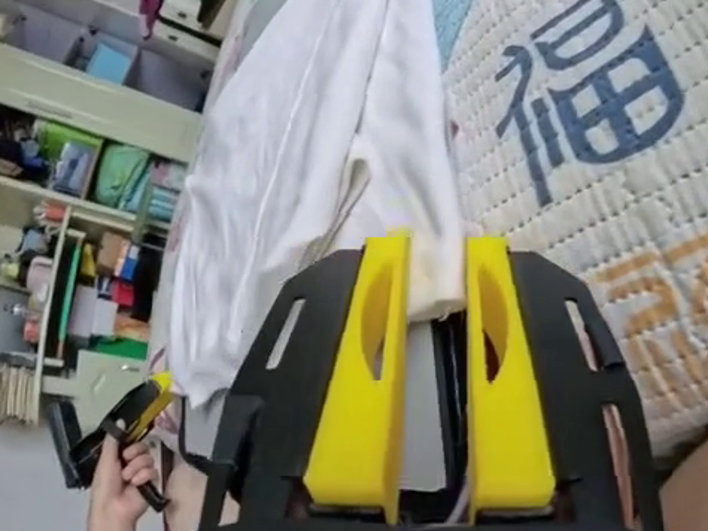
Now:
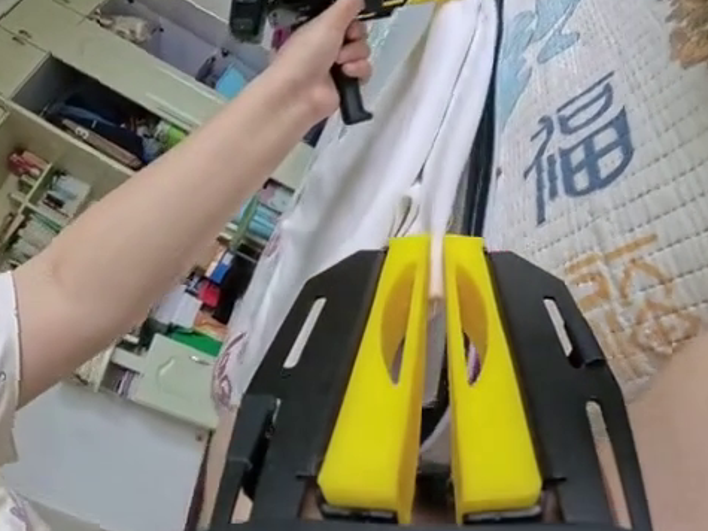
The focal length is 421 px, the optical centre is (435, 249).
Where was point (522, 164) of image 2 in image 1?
[491, 116]
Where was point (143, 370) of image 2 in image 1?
[77, 393]
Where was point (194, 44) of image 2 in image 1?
[59, 27]
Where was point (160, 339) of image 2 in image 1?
[85, 355]
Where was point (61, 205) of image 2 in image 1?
out of view
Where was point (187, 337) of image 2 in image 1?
[111, 346]
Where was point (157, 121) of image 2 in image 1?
[32, 120]
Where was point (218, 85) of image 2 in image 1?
[89, 67]
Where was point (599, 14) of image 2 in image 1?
out of view
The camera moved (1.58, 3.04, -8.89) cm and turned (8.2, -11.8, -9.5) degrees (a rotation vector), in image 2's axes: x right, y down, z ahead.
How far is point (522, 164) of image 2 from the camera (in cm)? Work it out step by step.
Same point in image 1: (491, 116)
Lens distortion: small
Without the rotation = (491, 116) rotated by (-8.2, 11.8, 9.5) degrees = (596, 193)
Parallax in x = 596 - 522 = 74 px
Pixels from centre = 596 - 435 = 161 px
Depth = (focal length * move right - pixels from centre * move ahead) / parallax = (421 * 1.58 - 161 * (-8.89)) / 74 = (665.18 - (-1431.29)) / 74 = 2096.47 / 74 = 28.3 cm
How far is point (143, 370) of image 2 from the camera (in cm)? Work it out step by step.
Same point in image 1: (77, 393)
Lens distortion: too large to triangulate
Depth by eye ≈ 206.0 cm
